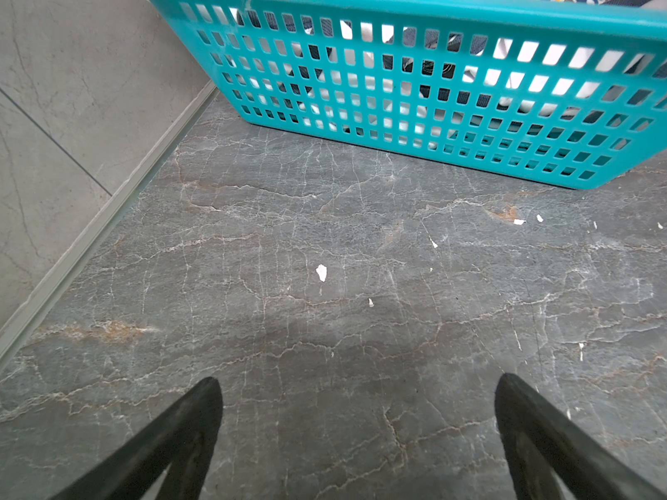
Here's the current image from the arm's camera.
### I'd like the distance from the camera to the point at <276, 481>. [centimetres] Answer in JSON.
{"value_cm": 12.3}

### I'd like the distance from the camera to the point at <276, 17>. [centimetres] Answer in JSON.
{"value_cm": 13.7}

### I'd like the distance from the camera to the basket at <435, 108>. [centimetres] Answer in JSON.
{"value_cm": 15.5}

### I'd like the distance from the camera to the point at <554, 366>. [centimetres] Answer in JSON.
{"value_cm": 12.9}

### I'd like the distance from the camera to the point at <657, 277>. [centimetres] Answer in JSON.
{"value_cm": 14.3}

